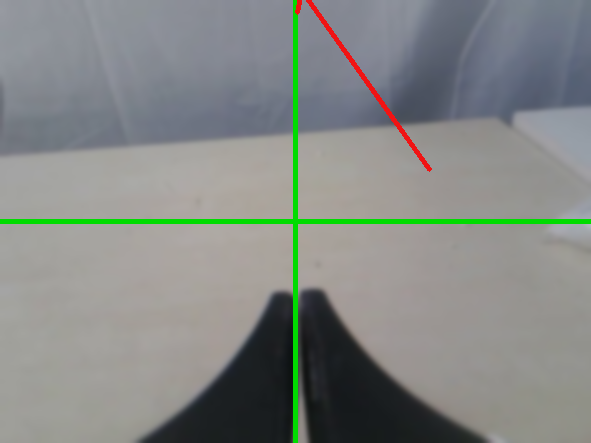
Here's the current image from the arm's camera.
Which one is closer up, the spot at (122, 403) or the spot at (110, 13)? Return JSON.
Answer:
{"answer": "spot at (122, 403)"}
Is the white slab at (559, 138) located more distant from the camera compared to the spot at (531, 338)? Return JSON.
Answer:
{"answer": true}
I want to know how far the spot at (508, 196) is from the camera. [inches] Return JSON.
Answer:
{"answer_in": 19.7}
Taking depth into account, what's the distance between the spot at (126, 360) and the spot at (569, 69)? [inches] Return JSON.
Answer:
{"answer_in": 32.3}
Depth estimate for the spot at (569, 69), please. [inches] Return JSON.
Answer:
{"answer_in": 30.9}
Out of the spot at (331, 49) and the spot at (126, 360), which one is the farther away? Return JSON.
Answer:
{"answer": "spot at (331, 49)"}
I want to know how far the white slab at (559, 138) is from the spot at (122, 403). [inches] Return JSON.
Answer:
{"answer_in": 22.5}
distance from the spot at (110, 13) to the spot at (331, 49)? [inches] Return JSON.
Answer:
{"answer_in": 13.7}
